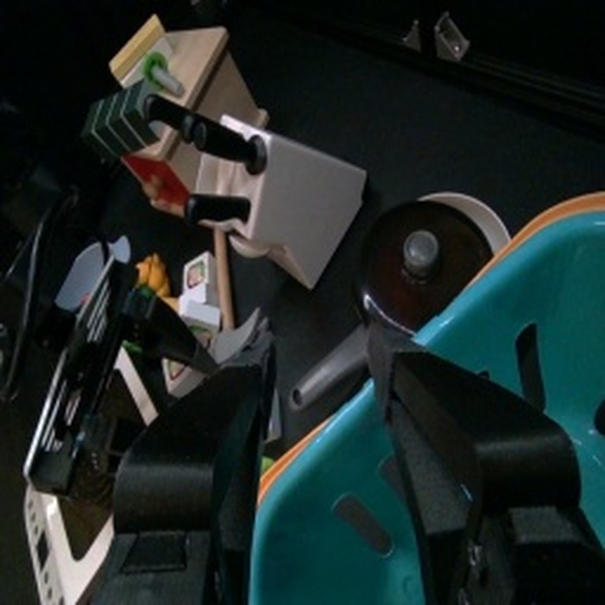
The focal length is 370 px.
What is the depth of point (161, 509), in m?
0.070
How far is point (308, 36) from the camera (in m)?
0.616
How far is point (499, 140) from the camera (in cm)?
37.3
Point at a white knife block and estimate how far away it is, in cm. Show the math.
Pixel: (306, 199)
Opposite edges: (202, 162), (343, 233)
Apparent size = sqrt((343 - 202)**2 + (233 - 162)**2) = 158 px
True size ~ 15.6 cm
Depth = focal length * true size / apparent size = 370 * 15.6 / 158 = 36.5 cm
